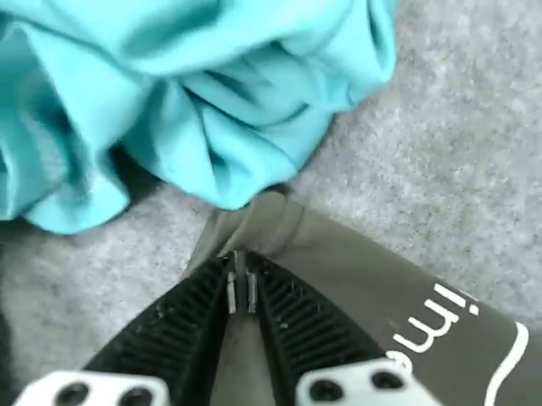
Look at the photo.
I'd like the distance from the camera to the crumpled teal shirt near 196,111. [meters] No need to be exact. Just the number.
0.11
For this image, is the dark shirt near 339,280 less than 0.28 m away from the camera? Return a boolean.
true
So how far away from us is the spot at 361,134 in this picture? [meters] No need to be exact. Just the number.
0.14
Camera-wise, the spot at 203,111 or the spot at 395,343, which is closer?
spot at 203,111
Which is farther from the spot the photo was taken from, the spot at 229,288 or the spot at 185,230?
spot at 185,230
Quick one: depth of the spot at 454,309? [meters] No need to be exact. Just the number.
0.14
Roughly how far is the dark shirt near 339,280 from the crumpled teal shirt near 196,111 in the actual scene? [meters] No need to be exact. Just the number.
0.08
